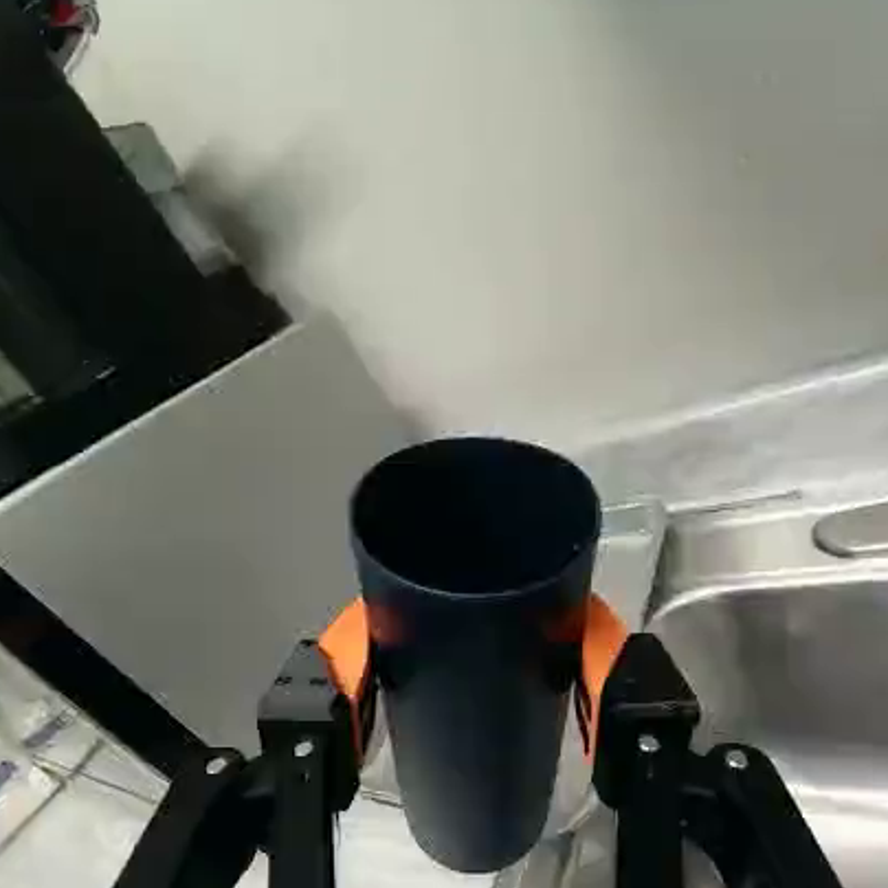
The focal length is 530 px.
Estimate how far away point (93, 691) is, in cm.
30.8
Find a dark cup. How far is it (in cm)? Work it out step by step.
Location: (478, 533)
Edges: (475, 438), (475, 871)
Size in pixels = 871 − 438 = 433 px
True size ≈ 14.5 cm
Distance from the camera = focal length × true size ÷ size in pixels = 530 × 14.5 ÷ 433 = 17.7 cm
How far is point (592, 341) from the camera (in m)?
0.496
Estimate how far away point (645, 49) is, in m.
0.356
